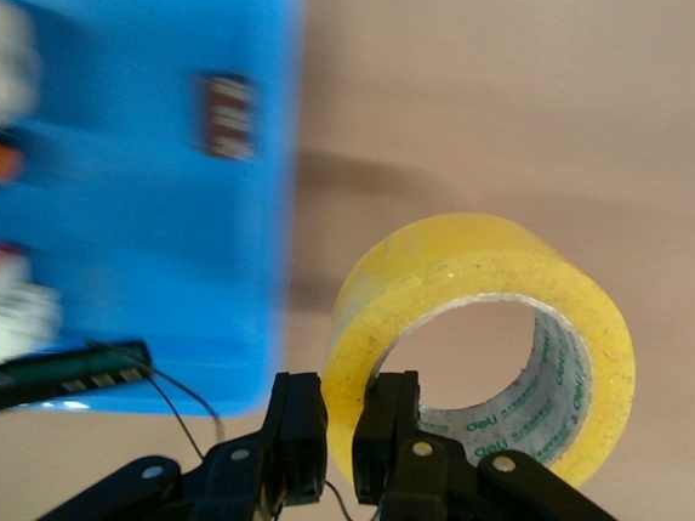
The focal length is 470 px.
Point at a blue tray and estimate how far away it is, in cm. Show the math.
Pixel: (158, 238)
Edge pixels: (23, 176), (291, 176)
Apparent size = 291 - 23 = 268 px
True size ~ 16.0 cm
Distance from the camera = focal length * true size / apparent size = 470 * 16.0 / 268 = 28.1 cm
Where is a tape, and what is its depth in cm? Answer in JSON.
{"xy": [562, 414], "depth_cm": 16.1}
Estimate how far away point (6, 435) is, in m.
0.38
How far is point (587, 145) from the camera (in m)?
0.29
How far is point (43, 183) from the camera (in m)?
0.28
